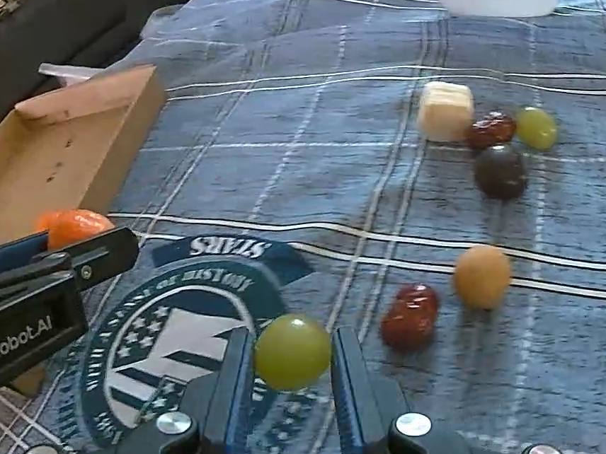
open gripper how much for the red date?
0.8 inches
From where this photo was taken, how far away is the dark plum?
7.5 inches
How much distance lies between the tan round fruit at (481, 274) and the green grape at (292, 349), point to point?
3.5 inches
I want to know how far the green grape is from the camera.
4.5 inches
